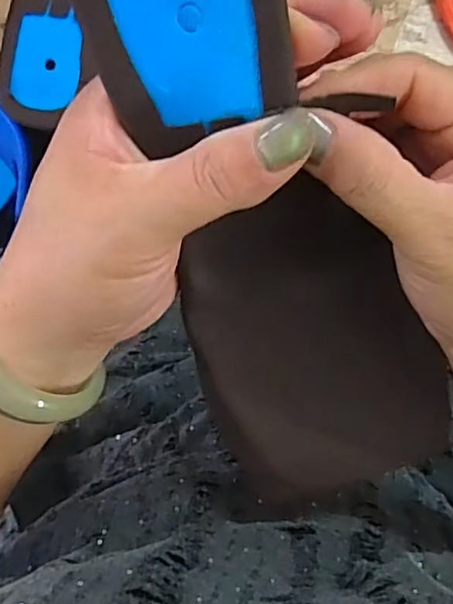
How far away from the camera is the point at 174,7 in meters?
0.167

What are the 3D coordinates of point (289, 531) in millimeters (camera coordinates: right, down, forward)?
(30, 109, 284)

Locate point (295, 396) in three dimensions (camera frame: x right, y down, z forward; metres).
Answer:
(0.031, 0.042, 0.264)

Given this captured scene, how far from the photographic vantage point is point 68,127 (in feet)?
0.619

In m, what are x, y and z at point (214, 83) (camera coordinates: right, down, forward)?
(-0.003, -0.065, 0.178)

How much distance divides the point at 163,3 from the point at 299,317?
0.437 feet

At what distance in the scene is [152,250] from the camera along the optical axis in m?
0.182

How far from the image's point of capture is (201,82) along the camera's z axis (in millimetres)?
178

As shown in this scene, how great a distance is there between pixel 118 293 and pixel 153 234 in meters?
0.023

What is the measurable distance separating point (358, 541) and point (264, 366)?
107 mm

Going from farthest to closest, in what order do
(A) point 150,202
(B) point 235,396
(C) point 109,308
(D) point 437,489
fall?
(D) point 437,489 > (B) point 235,396 > (C) point 109,308 > (A) point 150,202

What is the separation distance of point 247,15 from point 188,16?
0.016m

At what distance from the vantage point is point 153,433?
1.323 feet

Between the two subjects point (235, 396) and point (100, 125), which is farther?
point (235, 396)

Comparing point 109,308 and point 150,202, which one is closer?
point 150,202

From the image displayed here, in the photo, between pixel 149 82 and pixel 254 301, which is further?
pixel 254 301

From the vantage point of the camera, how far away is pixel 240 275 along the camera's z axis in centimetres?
23.9

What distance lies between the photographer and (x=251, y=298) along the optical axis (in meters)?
0.245

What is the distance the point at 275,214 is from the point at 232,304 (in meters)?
0.040

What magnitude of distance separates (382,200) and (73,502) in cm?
28.1

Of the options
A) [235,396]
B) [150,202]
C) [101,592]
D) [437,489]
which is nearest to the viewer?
[150,202]

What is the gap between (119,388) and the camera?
438 millimetres

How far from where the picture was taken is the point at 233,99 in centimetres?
18.1
